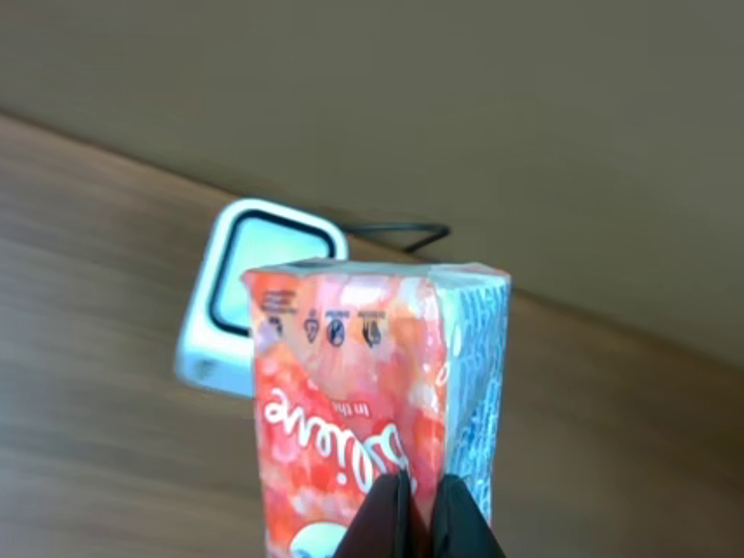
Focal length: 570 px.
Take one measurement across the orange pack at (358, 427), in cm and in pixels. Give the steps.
Real size ≈ 4.5 cm
Endpoints: (258, 434), (495, 418)
Size in the image = √((495 − 258)² + (434 − 418)²) = 238 px
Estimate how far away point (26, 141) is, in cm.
43.8
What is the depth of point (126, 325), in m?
0.408
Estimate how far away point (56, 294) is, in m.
0.400
